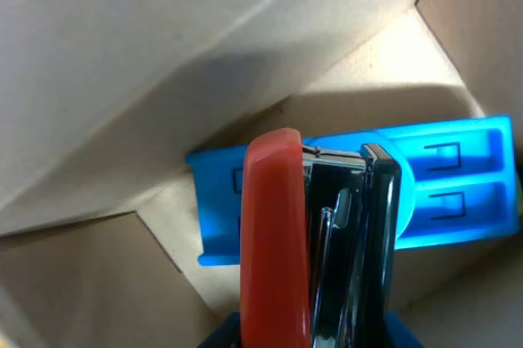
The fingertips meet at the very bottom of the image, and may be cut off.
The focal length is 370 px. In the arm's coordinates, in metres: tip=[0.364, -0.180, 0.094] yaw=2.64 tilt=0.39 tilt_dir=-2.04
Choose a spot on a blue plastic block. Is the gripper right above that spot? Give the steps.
Blue plastic block: at (453, 155)
Going straight down, the gripper lands at: (304, 331)
Gap right in the image ≈ 0.061 m
Gap up in the image ≈ 0.051 m
Image right, in the arm's axes = (cos(yaw), sin(yaw)) = (cos(2.64), sin(2.64)) = (-0.877, 0.481)
Image up, in the arm's axes = (-sin(yaw), cos(yaw)) = (-0.481, -0.877)
Move = gap right * image right + gap up * image up = 0.061 * (-0.877, 0.481) + 0.051 * (-0.481, -0.877) = (-0.078, -0.015) m
Target = tip + move = (0.364, -0.180) + (-0.078, -0.015) = (0.286, -0.195) m
Length of the move = sqrt((-0.078)^2 + (-0.015)^2) = 0.079 m
Lined up (within 0.02 m)? 0.079 >= 0.02, so no
